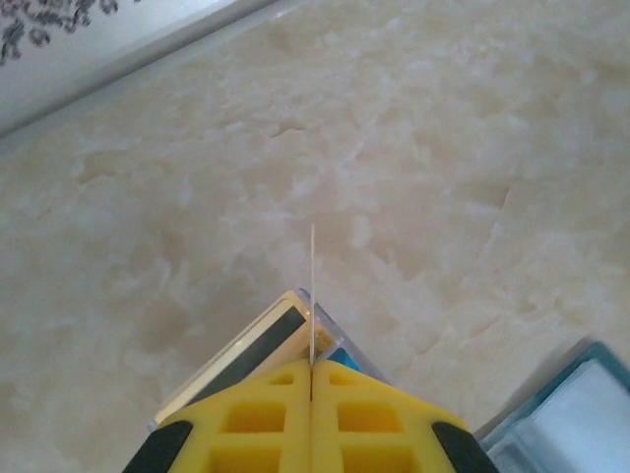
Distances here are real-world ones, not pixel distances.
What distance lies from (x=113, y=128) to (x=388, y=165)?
0.228 meters

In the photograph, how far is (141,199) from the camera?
11.70 inches

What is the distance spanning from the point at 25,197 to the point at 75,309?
10.7cm

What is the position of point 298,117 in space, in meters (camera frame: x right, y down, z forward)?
(-0.008, -0.100, 0.317)

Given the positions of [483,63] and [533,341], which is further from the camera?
[483,63]

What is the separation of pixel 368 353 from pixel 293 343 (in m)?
0.071

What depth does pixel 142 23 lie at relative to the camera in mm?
334

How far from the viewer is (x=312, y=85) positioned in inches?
12.92

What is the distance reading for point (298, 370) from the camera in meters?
0.084

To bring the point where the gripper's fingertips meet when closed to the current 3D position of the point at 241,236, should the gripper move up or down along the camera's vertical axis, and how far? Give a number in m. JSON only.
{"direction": "up", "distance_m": 0.037}

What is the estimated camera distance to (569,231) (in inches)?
10.84

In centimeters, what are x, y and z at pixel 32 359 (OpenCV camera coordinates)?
(-18.7, 8.1, 25.9)

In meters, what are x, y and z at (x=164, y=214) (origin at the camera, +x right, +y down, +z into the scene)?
(-0.109, -0.019, 0.292)

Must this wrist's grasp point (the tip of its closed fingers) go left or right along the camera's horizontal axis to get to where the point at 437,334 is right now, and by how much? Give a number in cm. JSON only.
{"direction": "right", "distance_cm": 8.4}

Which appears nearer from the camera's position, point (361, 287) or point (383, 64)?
point (361, 287)

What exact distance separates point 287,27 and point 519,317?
309 mm

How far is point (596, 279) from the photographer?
10.35 inches

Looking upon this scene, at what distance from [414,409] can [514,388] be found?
216 mm

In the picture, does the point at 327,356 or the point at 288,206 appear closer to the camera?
the point at 327,356

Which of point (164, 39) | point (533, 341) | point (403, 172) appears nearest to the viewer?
point (533, 341)

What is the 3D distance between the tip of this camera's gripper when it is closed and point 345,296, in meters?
0.174

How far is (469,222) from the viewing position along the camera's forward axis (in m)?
0.281

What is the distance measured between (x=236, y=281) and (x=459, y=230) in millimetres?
163

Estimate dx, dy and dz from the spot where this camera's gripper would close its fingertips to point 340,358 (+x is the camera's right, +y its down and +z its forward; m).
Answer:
(0.016, 0.027, 0.107)

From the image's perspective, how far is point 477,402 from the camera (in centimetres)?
24.0

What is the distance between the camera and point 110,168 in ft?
1.011

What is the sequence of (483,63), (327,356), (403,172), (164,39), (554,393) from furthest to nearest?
1. (164,39)
2. (483,63)
3. (403,172)
4. (554,393)
5. (327,356)
